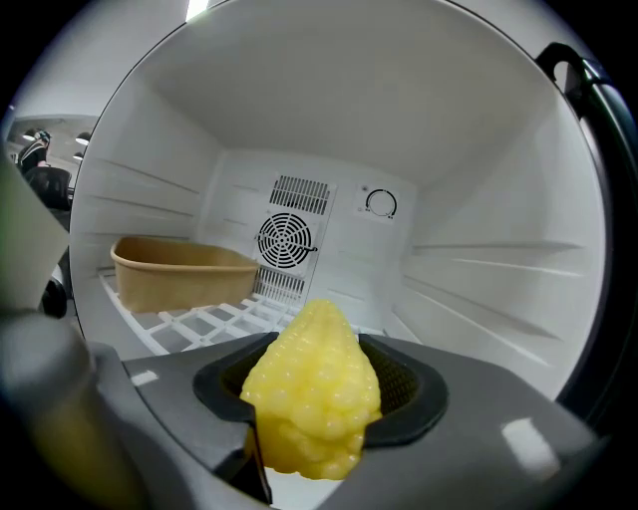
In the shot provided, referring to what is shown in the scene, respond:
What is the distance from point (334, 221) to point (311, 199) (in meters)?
0.048

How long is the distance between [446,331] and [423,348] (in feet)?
0.168

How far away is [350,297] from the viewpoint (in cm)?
21.9

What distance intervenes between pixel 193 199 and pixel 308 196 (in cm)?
20.0

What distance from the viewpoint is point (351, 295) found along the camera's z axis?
8.62 inches

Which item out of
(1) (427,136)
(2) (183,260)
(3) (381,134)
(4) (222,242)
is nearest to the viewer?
(1) (427,136)

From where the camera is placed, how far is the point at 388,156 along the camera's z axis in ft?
0.522

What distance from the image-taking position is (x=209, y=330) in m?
0.105

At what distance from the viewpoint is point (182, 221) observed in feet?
0.648

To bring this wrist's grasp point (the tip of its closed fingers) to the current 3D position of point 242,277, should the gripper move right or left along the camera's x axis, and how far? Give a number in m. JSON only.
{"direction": "left", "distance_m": 0.084}

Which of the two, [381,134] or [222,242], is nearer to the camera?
[381,134]

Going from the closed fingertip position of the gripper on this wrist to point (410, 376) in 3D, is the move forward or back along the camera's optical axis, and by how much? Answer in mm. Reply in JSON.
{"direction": "back", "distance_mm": 59}

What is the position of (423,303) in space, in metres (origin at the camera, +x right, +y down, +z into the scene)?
(0.105, 0.046, 0.131)

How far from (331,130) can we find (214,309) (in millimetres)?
237

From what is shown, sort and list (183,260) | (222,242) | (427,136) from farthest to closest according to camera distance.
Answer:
(222,242) > (183,260) > (427,136)

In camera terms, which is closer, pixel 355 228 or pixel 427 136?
pixel 427 136

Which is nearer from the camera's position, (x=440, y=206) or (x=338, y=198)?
(x=440, y=206)

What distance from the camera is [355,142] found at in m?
0.154

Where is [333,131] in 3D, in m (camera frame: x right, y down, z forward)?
(0.017, -0.147, 0.146)

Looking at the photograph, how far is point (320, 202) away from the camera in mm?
216

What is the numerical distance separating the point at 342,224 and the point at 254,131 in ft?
0.618

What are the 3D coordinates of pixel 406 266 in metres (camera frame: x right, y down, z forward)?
(0.117, 0.012, 0.185)

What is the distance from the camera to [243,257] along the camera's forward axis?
21.6 cm

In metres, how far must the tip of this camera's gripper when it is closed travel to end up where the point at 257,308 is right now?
0.095

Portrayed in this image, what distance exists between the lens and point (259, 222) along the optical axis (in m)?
0.228

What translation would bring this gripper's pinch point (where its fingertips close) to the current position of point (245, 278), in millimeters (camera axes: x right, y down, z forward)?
(-82, -27, 65)

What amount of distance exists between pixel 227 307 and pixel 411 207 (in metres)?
0.275
